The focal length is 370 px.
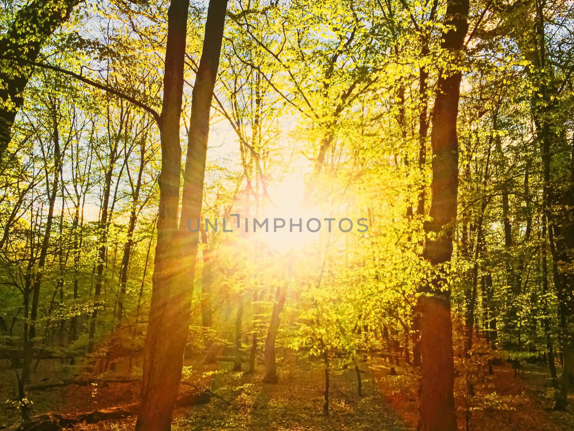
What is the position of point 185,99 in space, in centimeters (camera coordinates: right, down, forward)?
(-443, -508, 1596)

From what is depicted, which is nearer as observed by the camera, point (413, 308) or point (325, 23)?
point (325, 23)

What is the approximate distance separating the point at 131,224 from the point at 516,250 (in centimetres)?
1414

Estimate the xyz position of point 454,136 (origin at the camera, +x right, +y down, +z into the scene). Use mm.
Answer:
(2972, -1397, 6617)

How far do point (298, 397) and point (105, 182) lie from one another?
13.6 m

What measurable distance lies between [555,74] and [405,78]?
5.67 metres

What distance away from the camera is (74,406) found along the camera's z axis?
32.3 ft

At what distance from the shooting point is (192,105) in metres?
5.60

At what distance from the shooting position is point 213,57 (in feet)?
18.8

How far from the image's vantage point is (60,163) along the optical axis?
881 cm

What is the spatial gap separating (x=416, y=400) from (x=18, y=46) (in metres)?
12.9

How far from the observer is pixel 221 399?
10.5 metres

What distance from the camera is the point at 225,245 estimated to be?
58.5ft

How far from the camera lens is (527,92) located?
711 cm

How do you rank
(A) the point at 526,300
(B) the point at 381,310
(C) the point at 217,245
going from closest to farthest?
(B) the point at 381,310, (A) the point at 526,300, (C) the point at 217,245

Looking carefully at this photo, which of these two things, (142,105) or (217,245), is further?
(217,245)

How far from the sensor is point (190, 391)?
1049cm

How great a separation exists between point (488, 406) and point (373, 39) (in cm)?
697

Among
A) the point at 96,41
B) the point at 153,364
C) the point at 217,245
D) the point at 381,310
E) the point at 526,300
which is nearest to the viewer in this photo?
the point at 153,364

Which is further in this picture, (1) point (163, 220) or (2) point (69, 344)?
(2) point (69, 344)

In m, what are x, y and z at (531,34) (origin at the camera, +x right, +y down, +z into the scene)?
(5.74, -4.24, 8.83)

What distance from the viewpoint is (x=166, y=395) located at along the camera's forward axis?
4.84 meters

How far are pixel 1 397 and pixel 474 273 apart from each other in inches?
639
